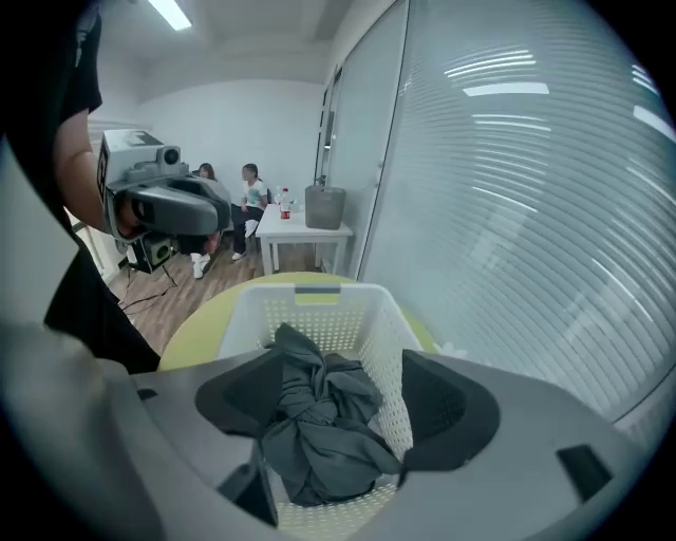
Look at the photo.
camera depth of pixel 391,239: 71 cm.
the basket at 318,318 distance to camera: 31 cm.
distance from the distant white table at 304,230 to pixel 226,313: 64 cm.
more distant of pixel 412,183 / the distant white table at 304,230: The distant white table at 304,230.
